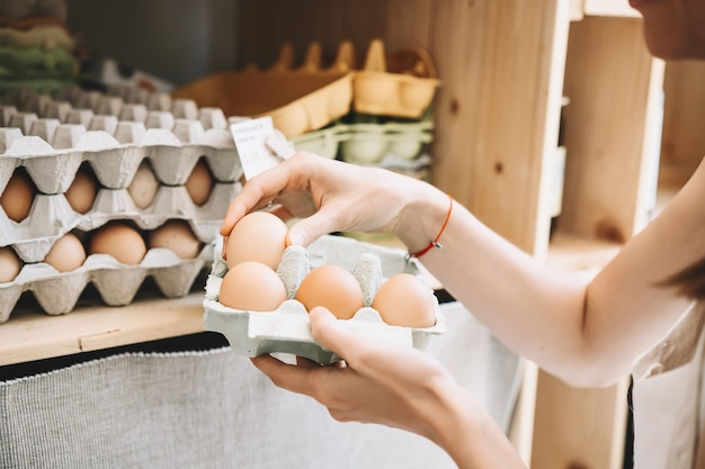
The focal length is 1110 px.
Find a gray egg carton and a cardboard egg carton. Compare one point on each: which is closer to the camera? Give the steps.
Gray egg carton: at (295, 314), depth ≈ 70.2 cm
Cardboard egg carton: at (322, 87), depth ≈ 106.9 cm
Depths: 70.2 < 106.9
Closer: gray egg carton
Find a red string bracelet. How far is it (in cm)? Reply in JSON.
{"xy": [437, 236], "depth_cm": 90.9}
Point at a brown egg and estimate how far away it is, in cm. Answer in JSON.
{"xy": [251, 288], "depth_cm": 71.0}
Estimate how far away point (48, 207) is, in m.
0.80
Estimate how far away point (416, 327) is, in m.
0.73
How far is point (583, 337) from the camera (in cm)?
92.9
